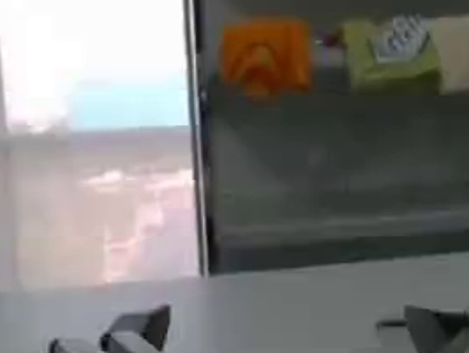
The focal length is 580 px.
i need the depth for the cloth at <265, 46>
(in cm)
116.3 cm.
For a two-finger grasp, how wide is the cloth at <265, 46>? (in cm)
17.4 cm.
